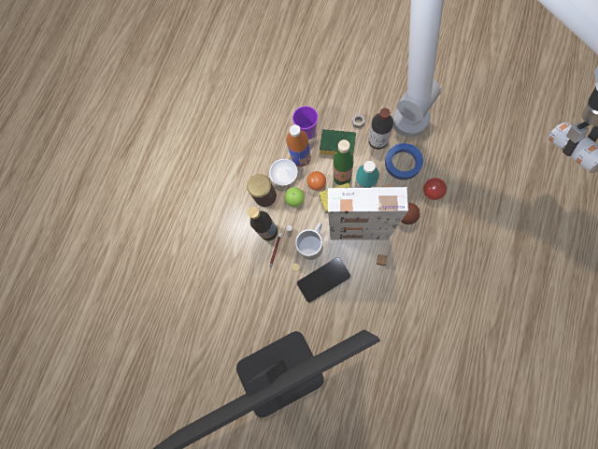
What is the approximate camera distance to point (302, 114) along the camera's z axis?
3.895 ft

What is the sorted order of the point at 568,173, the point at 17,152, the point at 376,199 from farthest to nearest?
1. the point at 17,152
2. the point at 568,173
3. the point at 376,199

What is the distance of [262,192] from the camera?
3.565 feet

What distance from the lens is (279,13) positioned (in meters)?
1.366

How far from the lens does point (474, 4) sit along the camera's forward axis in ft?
4.244

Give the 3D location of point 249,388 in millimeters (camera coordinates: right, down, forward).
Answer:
(-107, 357, 799)

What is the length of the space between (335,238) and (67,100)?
3.690 feet

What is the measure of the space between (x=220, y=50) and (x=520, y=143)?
1.082 m

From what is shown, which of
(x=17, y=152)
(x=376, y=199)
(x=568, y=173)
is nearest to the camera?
(x=376, y=199)

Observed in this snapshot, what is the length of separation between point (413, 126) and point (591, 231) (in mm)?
601

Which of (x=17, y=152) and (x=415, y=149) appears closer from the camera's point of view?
(x=415, y=149)

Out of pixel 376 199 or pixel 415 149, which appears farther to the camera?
pixel 415 149

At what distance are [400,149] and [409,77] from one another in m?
0.243

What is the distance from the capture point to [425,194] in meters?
1.112

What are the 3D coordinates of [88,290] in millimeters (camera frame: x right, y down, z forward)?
(-679, 212, 1183)

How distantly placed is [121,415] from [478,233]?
1190 mm

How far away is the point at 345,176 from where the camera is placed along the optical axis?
1.103 meters

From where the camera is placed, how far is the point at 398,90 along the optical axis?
1243mm

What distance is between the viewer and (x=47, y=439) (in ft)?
3.563

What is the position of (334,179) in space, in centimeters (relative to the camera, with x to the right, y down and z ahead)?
(11.2, -14.5, 117.7)

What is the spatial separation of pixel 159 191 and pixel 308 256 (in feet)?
1.864

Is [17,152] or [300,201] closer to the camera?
[300,201]

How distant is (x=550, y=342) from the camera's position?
1014mm
